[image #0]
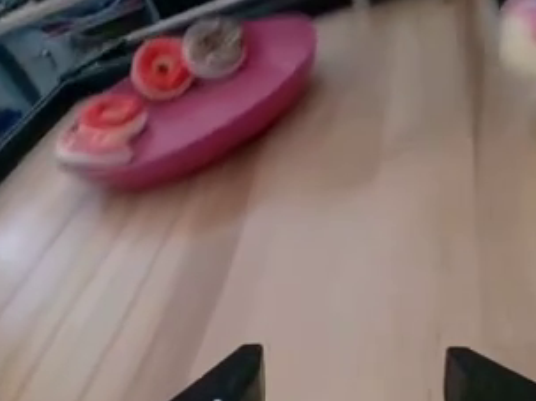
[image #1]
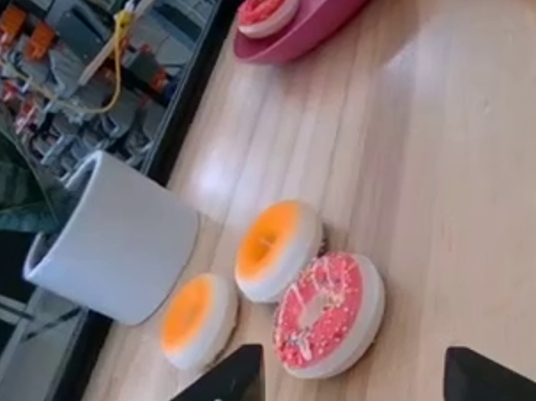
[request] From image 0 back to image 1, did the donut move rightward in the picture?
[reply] yes
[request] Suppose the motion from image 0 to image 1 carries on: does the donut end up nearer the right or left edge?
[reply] right
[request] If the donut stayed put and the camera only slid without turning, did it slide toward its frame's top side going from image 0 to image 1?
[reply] yes
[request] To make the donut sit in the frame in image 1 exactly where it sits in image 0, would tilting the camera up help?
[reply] no
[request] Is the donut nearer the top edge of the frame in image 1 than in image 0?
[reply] no
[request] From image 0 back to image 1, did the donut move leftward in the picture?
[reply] no
